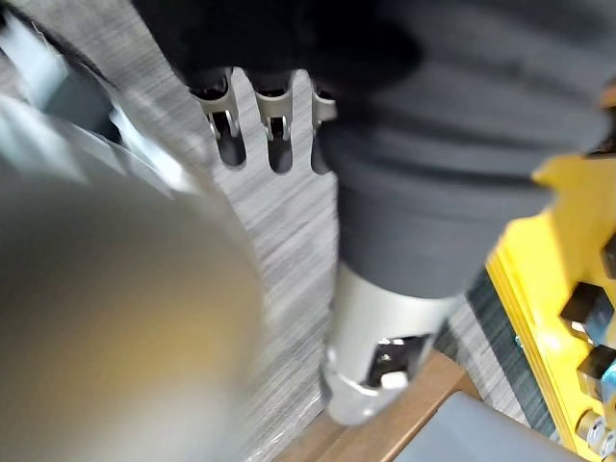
The camera is separated from the spot at (398, 243) by 7.3 cm.
Relative to the camera, the spot at (356, 157) sits at a depth of 6.7 cm.
In this image, the depth of the spot at (350, 177) is roughly 7.0 cm.
The scene depth at the spot at (514, 401) is 95.0 cm.
